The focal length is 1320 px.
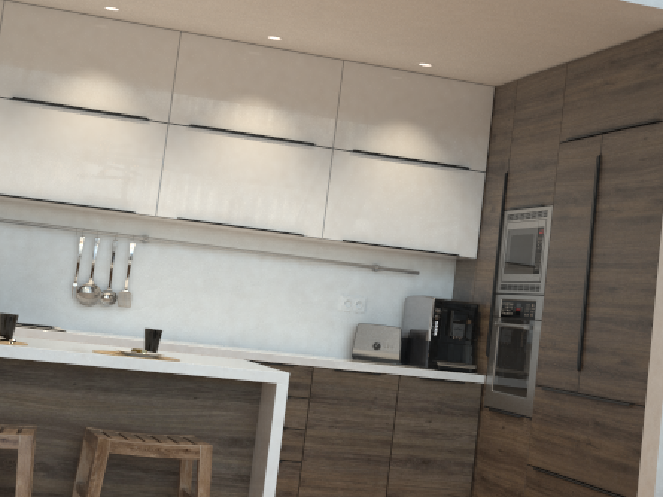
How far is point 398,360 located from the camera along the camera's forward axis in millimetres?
7040

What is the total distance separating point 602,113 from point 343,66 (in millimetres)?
1617

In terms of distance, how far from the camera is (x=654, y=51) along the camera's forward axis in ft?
17.8

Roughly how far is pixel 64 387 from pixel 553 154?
8.94 feet

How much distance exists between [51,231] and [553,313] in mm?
2577

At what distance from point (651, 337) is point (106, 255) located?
2.97 metres

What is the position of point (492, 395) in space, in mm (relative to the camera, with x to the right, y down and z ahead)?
(810, 735, 6653)

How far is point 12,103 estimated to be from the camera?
6450 millimetres

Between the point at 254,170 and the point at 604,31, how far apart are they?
80.0 inches

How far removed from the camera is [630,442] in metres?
5.24

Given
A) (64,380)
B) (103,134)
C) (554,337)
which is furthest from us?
(103,134)

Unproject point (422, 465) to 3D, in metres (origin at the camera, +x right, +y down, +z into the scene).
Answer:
(0.46, 1.08, 6.69)

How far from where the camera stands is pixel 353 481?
21.6 ft

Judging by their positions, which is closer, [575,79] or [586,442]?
[586,442]

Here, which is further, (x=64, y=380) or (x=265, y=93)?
(x=265, y=93)

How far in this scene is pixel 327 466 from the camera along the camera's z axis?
21.5 ft

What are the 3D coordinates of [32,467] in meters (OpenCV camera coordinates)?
(-0.97, 0.71, 4.42)

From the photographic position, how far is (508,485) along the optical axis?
249 inches

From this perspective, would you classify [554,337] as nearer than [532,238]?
Yes

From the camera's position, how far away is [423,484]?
6690 millimetres

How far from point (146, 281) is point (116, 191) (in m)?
0.58

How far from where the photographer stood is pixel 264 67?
6.78 meters

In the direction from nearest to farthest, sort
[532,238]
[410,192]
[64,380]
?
[64,380] → [410,192] → [532,238]
